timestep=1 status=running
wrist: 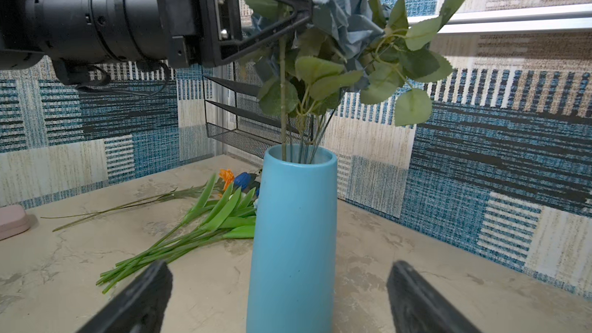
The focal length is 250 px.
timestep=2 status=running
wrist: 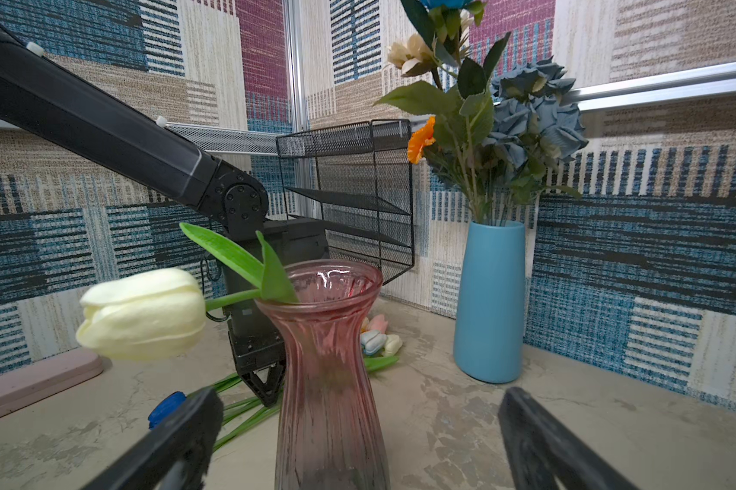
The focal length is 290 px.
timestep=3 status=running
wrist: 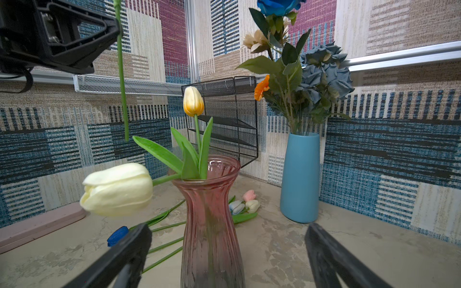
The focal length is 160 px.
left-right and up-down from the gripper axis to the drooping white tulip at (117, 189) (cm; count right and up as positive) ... -7.7, +0.7
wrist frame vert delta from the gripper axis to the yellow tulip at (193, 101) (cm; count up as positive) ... +2.6
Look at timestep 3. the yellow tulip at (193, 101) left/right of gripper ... left
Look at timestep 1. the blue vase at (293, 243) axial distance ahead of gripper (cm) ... 9.8
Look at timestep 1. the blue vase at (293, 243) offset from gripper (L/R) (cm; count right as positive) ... +1.5
